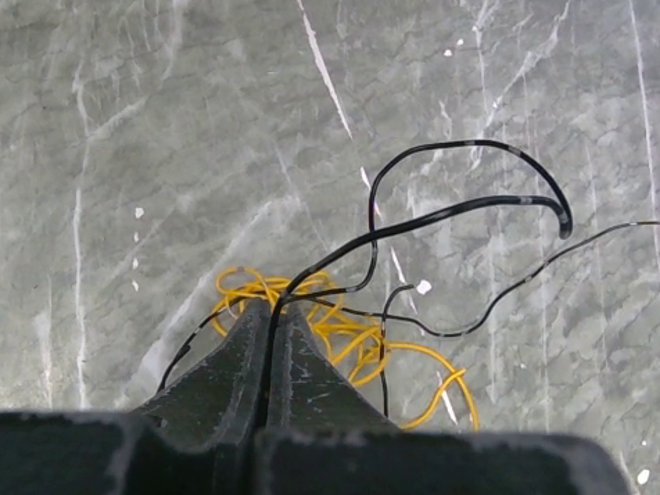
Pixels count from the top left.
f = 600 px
Between the spot at pixel (x=327, y=404) and the spot at pixel (x=43, y=308), which is nearer the lens?
Answer:
spot at pixel (x=327, y=404)
camera to the spot at pixel (x=253, y=17) distance pls
[centimetres]
Answer:
27.2
Depth of the spot at pixel (x=4, y=154) from the viewer? [centimetres]
Answer:
22.5
Which one is more distant from the lens: the spot at pixel (x=592, y=345) or the spot at pixel (x=619, y=71)?
Answer:
spot at pixel (x=619, y=71)
Range to the spot at pixel (x=352, y=204)? [centimetres]
Answer:
27.0
